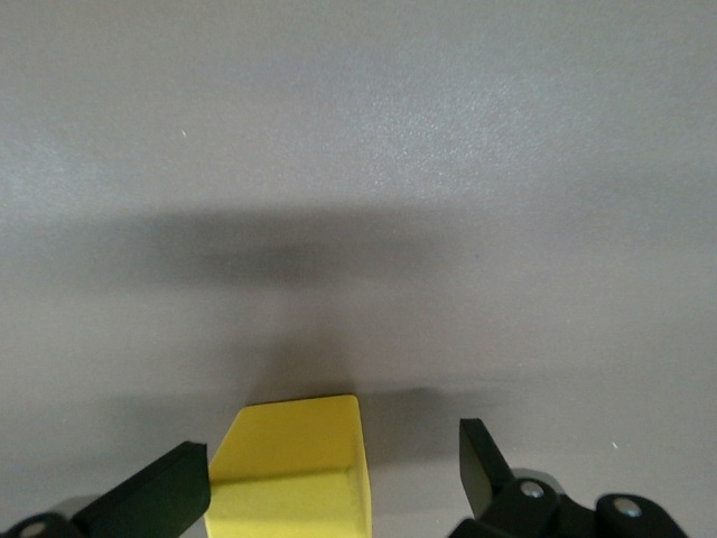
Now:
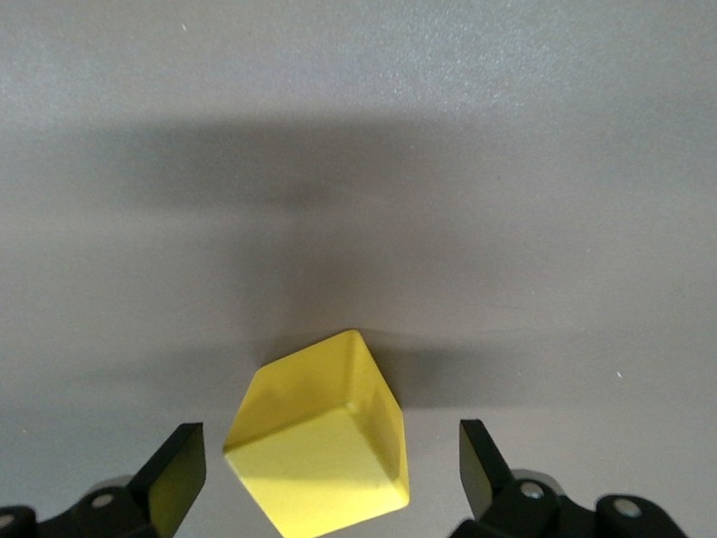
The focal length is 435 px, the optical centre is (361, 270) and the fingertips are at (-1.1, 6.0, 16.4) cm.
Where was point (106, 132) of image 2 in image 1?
[108, 226]
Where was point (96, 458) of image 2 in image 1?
out of view
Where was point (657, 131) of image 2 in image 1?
[616, 210]
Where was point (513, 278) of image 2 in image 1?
[499, 351]
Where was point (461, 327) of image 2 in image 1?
[449, 391]
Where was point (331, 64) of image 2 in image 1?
[316, 161]
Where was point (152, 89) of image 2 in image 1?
[153, 186]
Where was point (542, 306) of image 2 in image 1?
[530, 374]
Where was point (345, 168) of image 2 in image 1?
[332, 252]
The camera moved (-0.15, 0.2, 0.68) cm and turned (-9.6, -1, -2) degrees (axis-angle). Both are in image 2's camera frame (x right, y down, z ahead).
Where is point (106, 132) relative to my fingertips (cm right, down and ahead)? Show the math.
In image 1: (108, 226)
Lens distortion: small, but the shift is too small to rely on once the turn is undone
Depth ≈ 15.5 cm
Right of the camera = (x - centre x) · depth / focal length = (106 - 361) · 15.5 / 435 = -9.1 cm
Down from the camera = (y - centre y) · depth / focal length = (132 - 270) · 15.5 / 435 = -4.9 cm
From the fingertips = (right, down, depth) - fingertips = (-9.1, -4.9, 15.5) - (-1.1, 6.0, 16.4) = (-8.0, -10.9, -0.9) cm
Is that point where the fingertips would close? no
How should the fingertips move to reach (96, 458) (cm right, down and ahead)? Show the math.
In image 1: out of view, so can't triangulate
Depth ≈ 20.8 cm
Right of the camera ≈ -12.8 cm
Down from the camera ≈ 9.1 cm
From the fingertips = (right, down, depth) - fingertips = (-12.8, 9.1, 20.8) - (-1.1, 6.0, 16.4) = (-11.7, 3.1, 4.4) cm
Is that point where the fingertips would close? no
